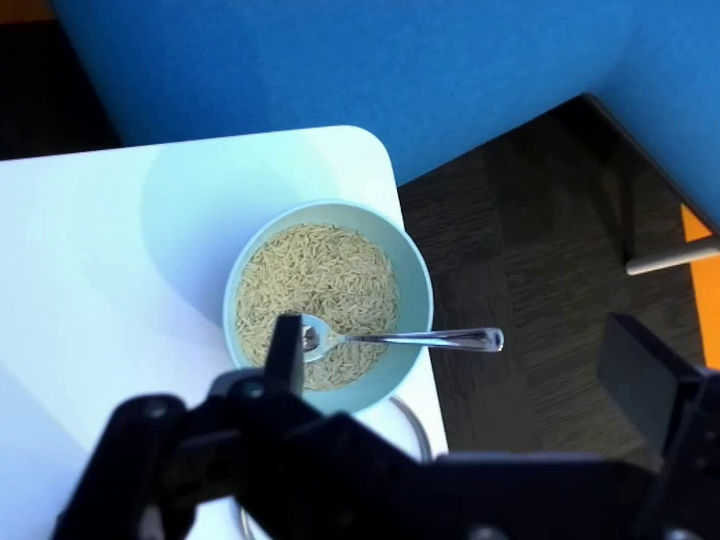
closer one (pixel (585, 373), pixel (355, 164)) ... Pixel (355, 164).
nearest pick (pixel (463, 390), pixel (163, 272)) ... Pixel (163, 272).
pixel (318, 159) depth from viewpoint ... 44 cm.
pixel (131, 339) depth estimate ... 39 cm.
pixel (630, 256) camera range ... 149 cm.
